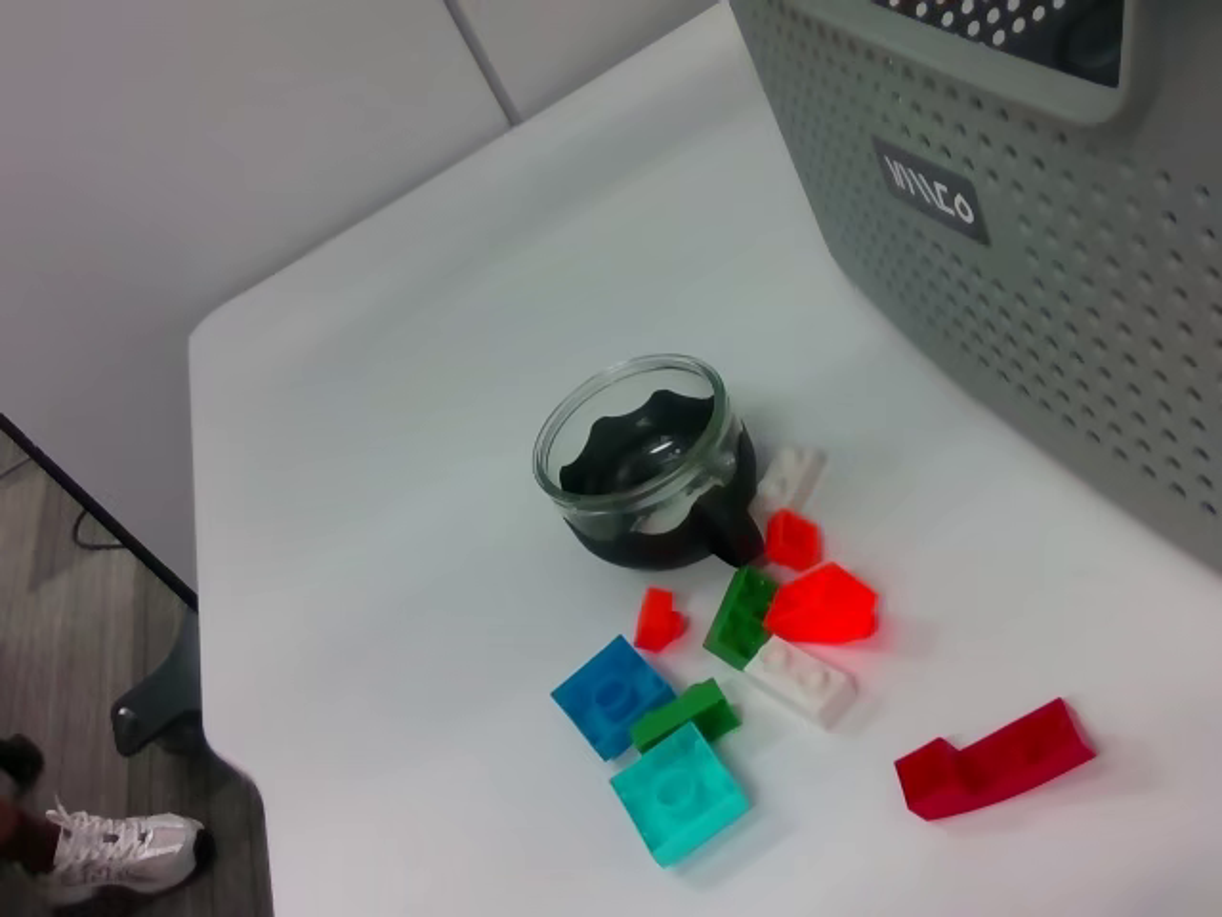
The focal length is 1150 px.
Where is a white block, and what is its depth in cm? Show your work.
Position in the image: (799, 679)
Edges: (758, 654), (846, 707)
Apparent span = √((846 − 758)² + (707 − 654)²) = 103 px
True span ≈ 3.2 cm
Distance from the camera = focal length × true span ÷ apparent span = 1150 × 3.2 ÷ 103 = 35.7 cm
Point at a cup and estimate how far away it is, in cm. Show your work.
Position in the image: (646, 453)
Edges: (535, 475), (755, 455)
Apparent span = √((755 − 535)² + (475 − 455)²) = 221 px
True span ≈ 8.0 cm
Distance from the camera = focal length × true span ÷ apparent span = 1150 × 8.0 ÷ 221 = 41.6 cm
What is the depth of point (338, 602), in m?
0.497
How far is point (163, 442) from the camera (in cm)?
81.2
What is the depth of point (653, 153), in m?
0.655
